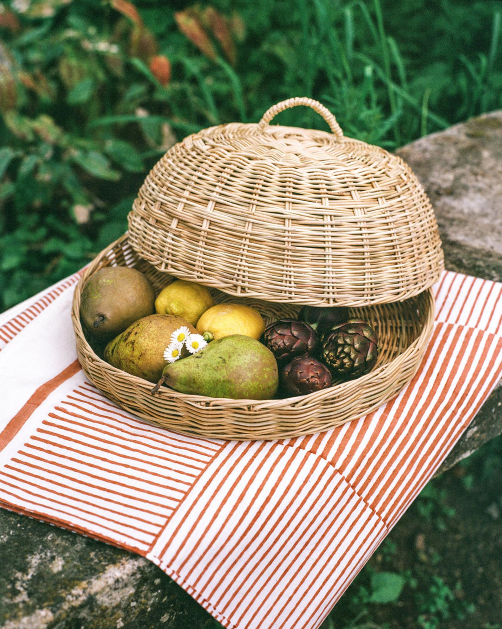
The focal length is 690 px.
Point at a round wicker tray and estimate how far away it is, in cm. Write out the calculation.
Pixel: (265, 413)
Edge pixels: (82, 365), (414, 373)
Apparent span = √((414 - 82)² + (373 - 365)²) = 332 px
True span ≈ 31.5 cm
Distance = focal length × true span / apparent span = 690 × 31.5 / 332 = 65.5 cm
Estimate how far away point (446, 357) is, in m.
0.758
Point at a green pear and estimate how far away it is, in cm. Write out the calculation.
Pixel: (226, 370)
Edge pixels: (161, 377), (276, 367)
Apparent span = √((276 - 161)² + (377 - 367)²) = 115 px
True span ≈ 10.5 cm
Distance = focal length × true span / apparent span = 690 × 10.5 / 115 = 63.0 cm
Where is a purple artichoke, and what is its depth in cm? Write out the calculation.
Pixel: (350, 349)
Edge pixels: (333, 376), (366, 323)
Apparent span = √((366 - 333)² + (376 - 323)²) = 62 px
True span ≈ 6.3 cm
Distance = focal length × true span / apparent span = 690 × 6.3 / 62 = 70.1 cm
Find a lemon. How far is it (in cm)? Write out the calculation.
Pixel: (230, 322)
Edge pixels: (197, 322), (263, 321)
Apparent span = √((263 - 197)² + (322 - 321)²) = 66 px
True span ≈ 6.7 cm
Distance = focal length × true span / apparent span = 690 × 6.7 / 66 = 70.0 cm
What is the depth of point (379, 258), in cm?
68.1
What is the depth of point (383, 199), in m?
0.692
